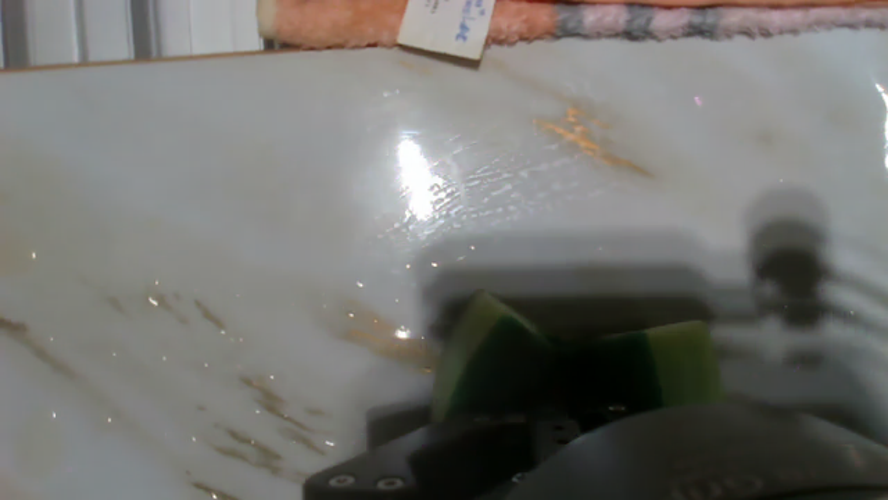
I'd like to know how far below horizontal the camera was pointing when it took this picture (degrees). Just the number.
88
